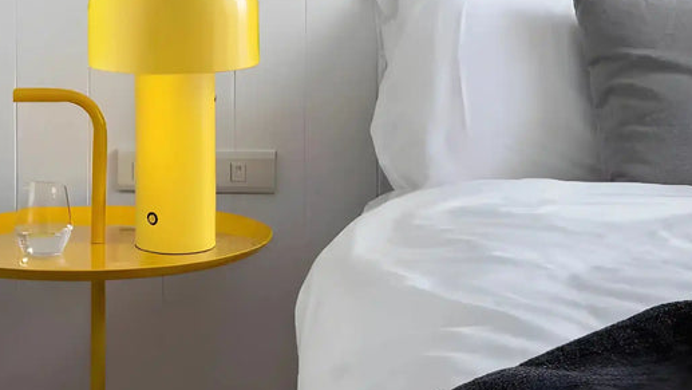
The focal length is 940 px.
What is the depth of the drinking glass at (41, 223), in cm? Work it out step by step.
Endpoints: (44, 181), (44, 258)
Real size ≈ 11.9 cm
Size in the image = 258 - 181 = 77 px
Distance = focal length · real size / size in the image = 940 · 11.9 / 77 = 145.3 cm
